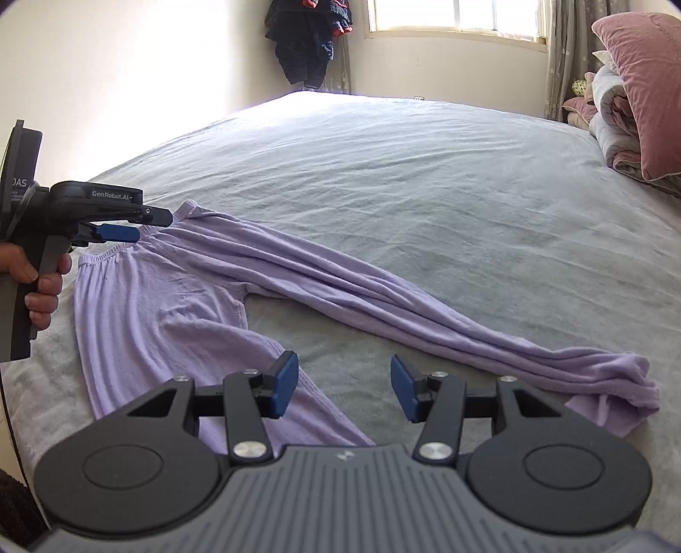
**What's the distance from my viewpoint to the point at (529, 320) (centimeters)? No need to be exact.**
Looks like 24cm.

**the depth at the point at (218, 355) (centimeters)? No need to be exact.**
Close to 23cm.

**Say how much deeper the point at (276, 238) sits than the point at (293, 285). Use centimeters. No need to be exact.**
Around 8cm deeper.

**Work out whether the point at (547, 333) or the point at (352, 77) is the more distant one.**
That's the point at (352, 77).

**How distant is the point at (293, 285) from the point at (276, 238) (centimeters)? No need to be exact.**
About 10cm, straight-line.

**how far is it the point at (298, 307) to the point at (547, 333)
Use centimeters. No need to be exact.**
22cm

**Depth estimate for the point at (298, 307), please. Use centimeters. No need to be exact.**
The depth is 28cm.

